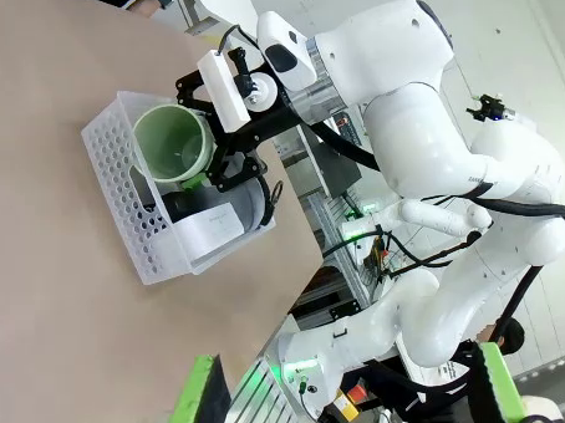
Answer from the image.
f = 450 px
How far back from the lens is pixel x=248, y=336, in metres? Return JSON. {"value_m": 0.655}
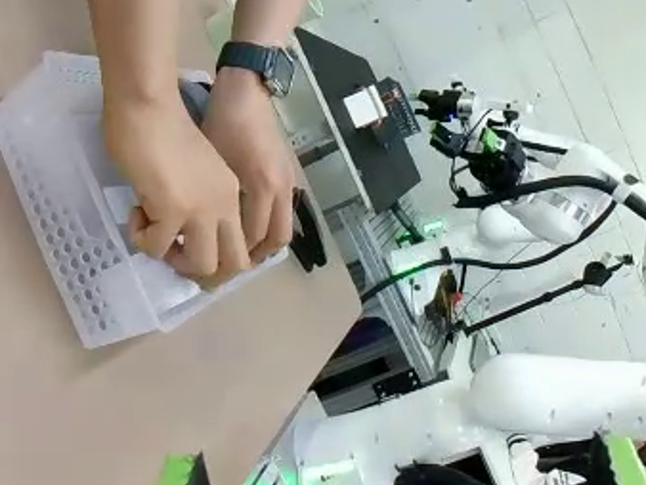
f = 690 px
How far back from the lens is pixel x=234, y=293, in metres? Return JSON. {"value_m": 0.746}
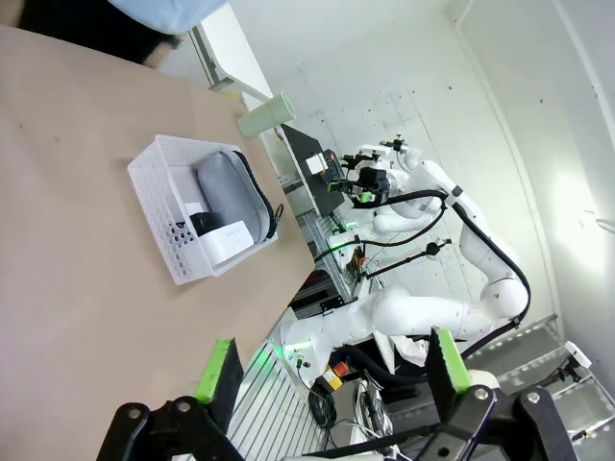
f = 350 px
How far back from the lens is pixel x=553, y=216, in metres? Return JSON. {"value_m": 2.719}
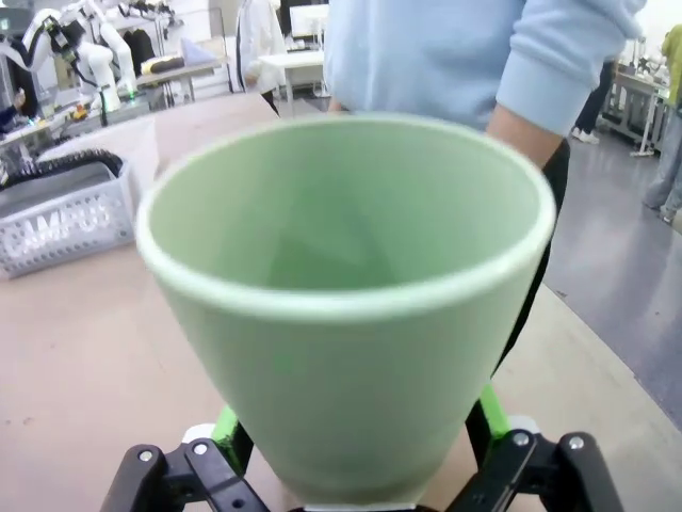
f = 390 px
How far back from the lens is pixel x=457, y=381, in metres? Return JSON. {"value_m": 0.070}
